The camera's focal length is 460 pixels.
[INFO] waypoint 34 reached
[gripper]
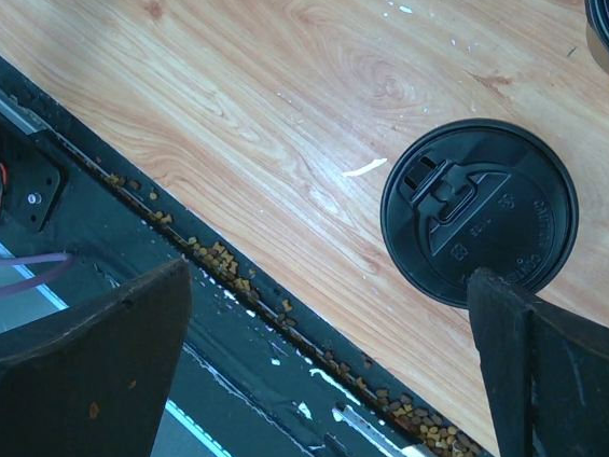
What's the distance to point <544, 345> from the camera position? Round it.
9cm
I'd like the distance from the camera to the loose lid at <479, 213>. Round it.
20cm
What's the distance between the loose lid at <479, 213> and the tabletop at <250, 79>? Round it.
21cm
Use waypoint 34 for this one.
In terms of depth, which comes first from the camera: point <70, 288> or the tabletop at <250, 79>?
the tabletop at <250, 79>
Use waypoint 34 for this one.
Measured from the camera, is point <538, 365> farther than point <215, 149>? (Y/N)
N
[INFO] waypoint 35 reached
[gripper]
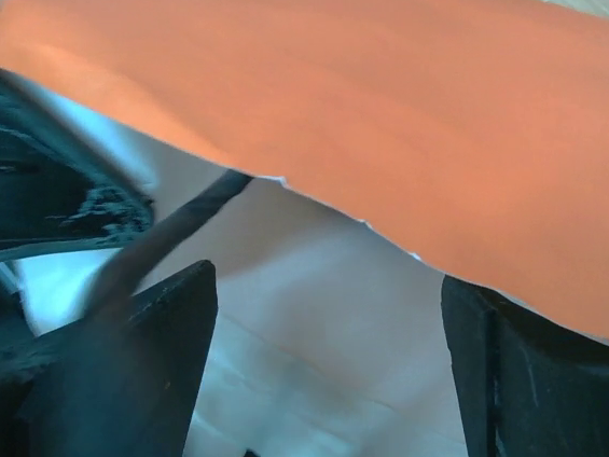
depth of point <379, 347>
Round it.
32cm
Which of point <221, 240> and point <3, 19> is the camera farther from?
point <221, 240>
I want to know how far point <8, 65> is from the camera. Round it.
11cm
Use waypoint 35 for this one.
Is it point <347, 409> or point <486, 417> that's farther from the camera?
point <347, 409>
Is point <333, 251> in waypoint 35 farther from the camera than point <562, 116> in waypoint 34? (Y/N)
Y
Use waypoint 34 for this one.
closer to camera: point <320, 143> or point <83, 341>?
point <83, 341>
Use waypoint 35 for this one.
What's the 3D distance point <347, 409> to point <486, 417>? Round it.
24cm
